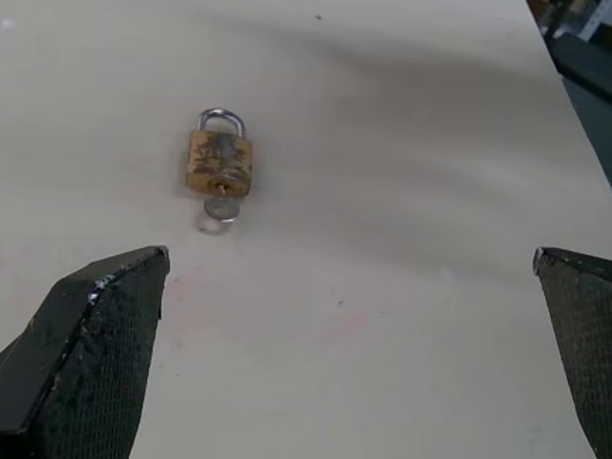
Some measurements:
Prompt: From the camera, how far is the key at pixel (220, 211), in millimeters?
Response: That's 185 mm.

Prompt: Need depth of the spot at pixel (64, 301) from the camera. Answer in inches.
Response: 2.9 in, roughly.

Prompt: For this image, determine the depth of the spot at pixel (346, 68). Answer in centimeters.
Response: Approximately 26.8 cm.

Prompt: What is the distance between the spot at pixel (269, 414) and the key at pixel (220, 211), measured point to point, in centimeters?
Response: Around 7.1 cm, point to point.

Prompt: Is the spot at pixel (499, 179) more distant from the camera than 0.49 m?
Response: No.

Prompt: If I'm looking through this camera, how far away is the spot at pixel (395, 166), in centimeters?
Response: It's 22.5 cm away.

